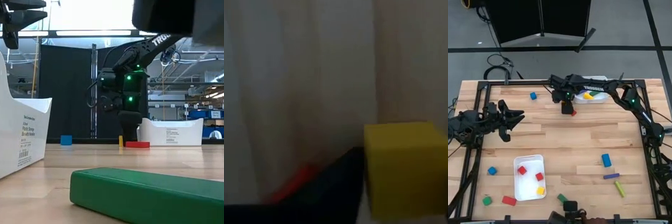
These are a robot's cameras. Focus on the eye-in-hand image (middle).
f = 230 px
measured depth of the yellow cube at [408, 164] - 7.8 cm
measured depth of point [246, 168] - 11.3 cm
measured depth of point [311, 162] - 11.1 cm
